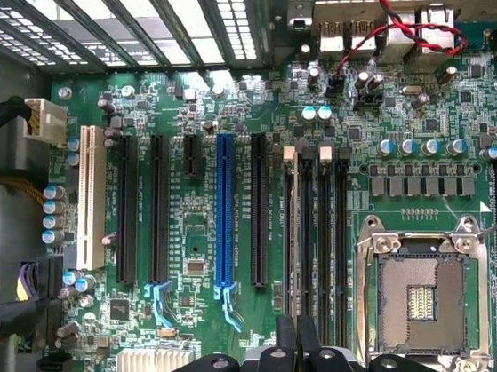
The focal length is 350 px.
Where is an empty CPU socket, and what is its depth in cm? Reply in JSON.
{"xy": [420, 304], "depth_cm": 20.5}
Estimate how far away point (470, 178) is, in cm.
20.2
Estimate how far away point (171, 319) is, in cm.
21.5
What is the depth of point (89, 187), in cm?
20.6
